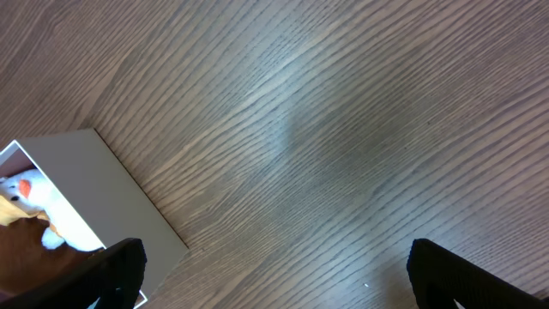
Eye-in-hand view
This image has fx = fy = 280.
Tell me the distance between the camera and the spot at pixel (302, 45).
11.1 in
Tell me the distance between the camera and the spot at pixel (214, 74).
11.9 in
Tell me the distance between the camera and the spot at pixel (33, 87).
13.3 in
Tell me the distance between the camera and the spot at pixel (327, 232).
12.6 in
Tell me the distance between the camera and the spot at pixel (321, 143).
11.8 in
